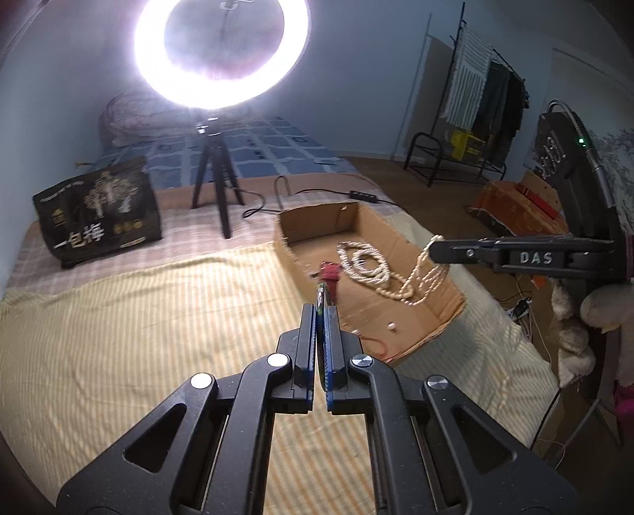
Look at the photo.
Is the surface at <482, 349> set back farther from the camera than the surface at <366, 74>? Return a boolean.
false
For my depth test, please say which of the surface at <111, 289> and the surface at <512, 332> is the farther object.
the surface at <512, 332>
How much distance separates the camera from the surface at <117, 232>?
approx. 11.8 inches
